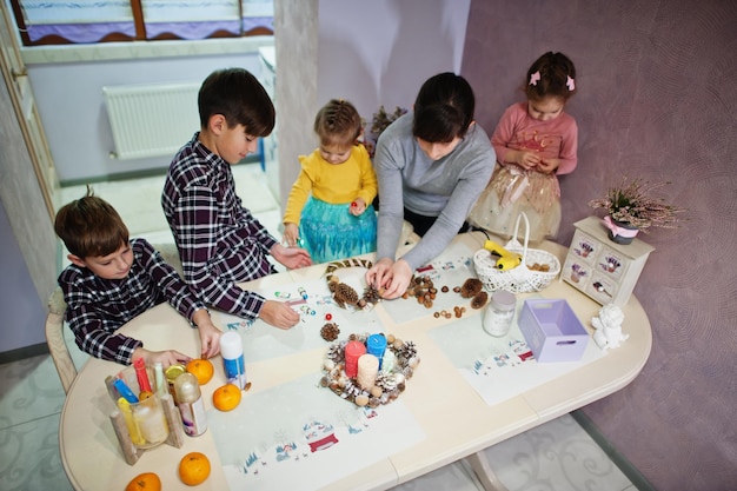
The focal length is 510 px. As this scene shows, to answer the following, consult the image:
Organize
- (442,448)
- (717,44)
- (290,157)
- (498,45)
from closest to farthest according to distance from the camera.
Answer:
(442,448) → (717,44) → (498,45) → (290,157)

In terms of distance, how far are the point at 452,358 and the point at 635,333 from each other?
0.57 meters

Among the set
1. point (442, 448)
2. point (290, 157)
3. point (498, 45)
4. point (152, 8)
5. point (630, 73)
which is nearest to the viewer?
point (442, 448)

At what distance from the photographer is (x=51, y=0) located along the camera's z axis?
10.3 feet

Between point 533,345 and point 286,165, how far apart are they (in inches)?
74.4

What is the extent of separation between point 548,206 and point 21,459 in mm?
2074

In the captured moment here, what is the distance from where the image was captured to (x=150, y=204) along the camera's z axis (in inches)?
136

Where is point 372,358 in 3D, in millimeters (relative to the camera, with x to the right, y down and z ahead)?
(10, 266, 1198)

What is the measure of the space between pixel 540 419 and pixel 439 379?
25 centimetres

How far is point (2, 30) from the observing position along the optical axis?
2598 mm

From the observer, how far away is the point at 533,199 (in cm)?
179

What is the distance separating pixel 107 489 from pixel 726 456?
171 cm

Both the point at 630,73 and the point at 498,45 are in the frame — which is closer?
the point at 630,73

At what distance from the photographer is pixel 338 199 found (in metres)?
1.92

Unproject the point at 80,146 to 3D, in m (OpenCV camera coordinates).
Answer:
(-1.97, -0.68, 3.48)

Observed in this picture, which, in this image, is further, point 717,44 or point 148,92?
point 148,92

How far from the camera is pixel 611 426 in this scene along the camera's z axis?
1.92 m

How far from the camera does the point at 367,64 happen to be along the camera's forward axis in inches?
88.7

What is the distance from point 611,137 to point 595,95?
0.50 feet

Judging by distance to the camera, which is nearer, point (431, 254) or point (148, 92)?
point (431, 254)

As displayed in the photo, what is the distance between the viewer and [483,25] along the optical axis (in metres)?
2.17

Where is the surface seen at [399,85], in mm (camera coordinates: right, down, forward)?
(147, -755, 2396)

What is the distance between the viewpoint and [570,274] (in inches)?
64.7
